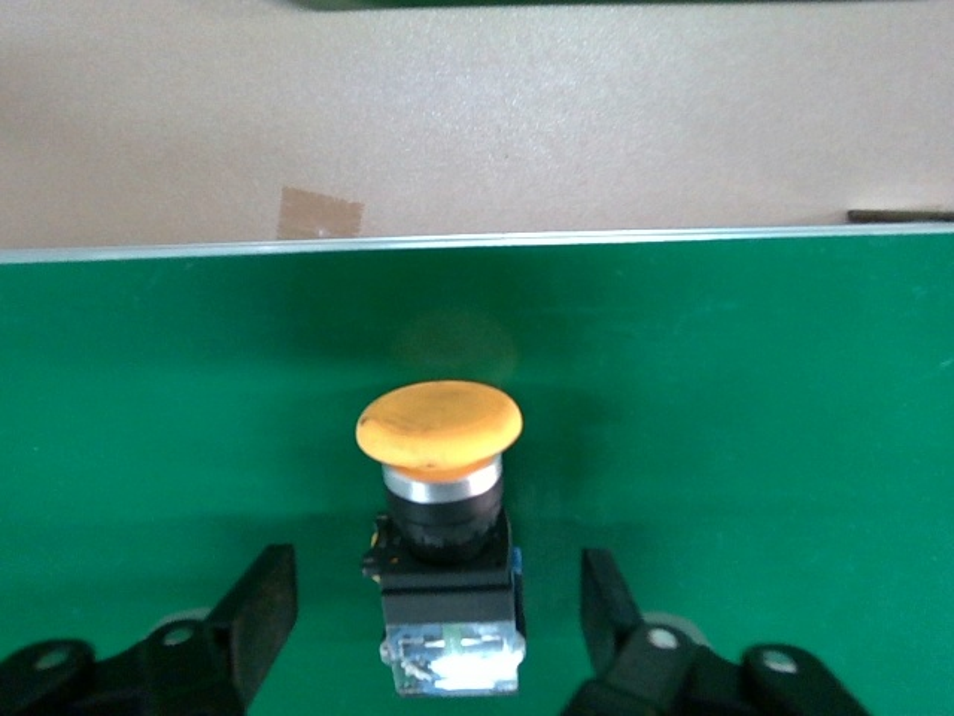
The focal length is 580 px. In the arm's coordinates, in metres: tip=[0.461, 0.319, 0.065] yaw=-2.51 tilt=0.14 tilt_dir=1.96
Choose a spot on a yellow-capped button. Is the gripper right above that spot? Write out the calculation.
Yellow-capped button: pixel (440, 449)
Where the gripper would land: (442, 570)
Error right in the picture ≈ 0.003 m
Error up in the picture ≈ 0.048 m
Picture right, in the arm's axes = (cos(yaw), sin(yaw)) = (cos(-2.51), sin(-2.51)) = (-0.807, -0.590)
Picture up, in the arm's axes = (-sin(yaw), cos(yaw)) = (0.590, -0.807)
Move = error right × picture right + error up × picture up = 0.003 × (-0.807, -0.590) + 0.048 × (0.590, -0.807) = (0.026, -0.041) m
Target = tip + move = (0.461, 0.319) + (0.026, -0.041) = (0.487, 0.278) m
Length of the move = √(0.026² + (-0.041)²) = 0.049 m
Lined up (within 0.02 m)? 0.049 ≥ 0.02, so no
